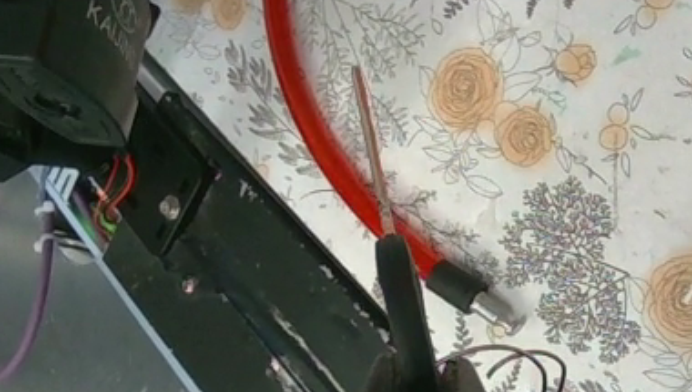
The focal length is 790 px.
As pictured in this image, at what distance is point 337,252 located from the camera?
0.426m

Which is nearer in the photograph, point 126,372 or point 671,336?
point 671,336

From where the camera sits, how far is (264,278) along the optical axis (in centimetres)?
45.6

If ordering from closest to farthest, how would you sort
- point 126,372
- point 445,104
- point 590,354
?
1. point 590,354
2. point 445,104
3. point 126,372

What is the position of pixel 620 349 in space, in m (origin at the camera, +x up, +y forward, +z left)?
(-0.065, 0.324, -0.118)

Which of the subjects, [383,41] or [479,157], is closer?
[479,157]

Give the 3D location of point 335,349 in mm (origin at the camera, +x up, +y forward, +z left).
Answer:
(-82, 421, 5)

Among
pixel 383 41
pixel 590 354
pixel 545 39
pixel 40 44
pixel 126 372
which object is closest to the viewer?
pixel 40 44

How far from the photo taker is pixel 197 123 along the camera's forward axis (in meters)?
0.501

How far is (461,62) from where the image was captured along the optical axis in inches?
15.15

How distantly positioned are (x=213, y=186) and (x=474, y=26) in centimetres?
19.1

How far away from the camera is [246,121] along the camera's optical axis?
47.4 centimetres

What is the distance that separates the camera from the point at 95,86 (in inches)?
9.41

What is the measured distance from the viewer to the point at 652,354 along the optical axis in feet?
1.033

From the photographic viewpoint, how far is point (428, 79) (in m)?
0.396

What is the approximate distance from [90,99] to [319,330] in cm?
22.3

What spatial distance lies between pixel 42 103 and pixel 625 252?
0.228 metres

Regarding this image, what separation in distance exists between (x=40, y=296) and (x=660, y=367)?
446 mm

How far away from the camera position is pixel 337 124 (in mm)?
431

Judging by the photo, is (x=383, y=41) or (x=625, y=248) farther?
(x=383, y=41)

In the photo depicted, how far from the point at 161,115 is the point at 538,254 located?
0.270 metres

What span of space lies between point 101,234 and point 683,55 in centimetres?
39.2

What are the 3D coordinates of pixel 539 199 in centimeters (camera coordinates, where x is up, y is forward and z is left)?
(-0.2, 35.3, -8.9)
